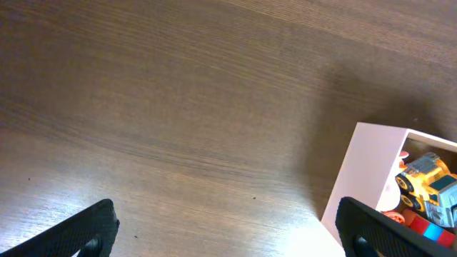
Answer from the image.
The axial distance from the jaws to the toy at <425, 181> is 19.8 cm.
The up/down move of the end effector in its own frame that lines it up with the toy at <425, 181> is 14.5 cm down.
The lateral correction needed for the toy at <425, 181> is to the right.
